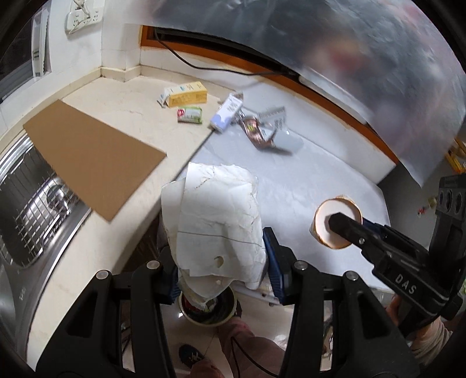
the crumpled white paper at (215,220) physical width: 0.053 meters
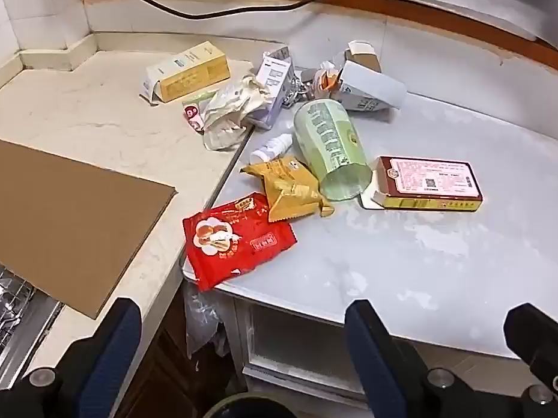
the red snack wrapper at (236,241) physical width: 0.089 meters
